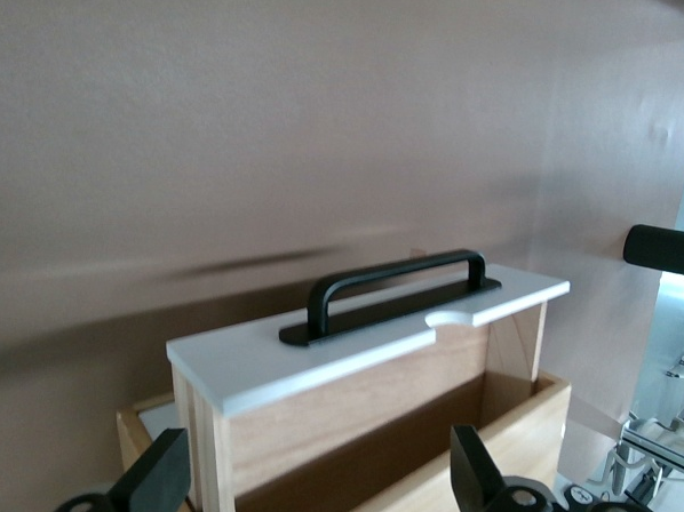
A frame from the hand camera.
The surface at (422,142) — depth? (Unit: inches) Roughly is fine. 21
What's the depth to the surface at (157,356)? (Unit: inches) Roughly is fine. 15
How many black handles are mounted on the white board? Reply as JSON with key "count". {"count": 1}
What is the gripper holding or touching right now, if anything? The gripper doesn't appear to be holding anything; its jaws are open.
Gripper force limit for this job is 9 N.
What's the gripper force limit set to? 9 N
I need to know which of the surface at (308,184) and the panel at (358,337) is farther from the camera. surface at (308,184)
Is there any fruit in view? No, none.
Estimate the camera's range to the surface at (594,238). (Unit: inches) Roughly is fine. 36
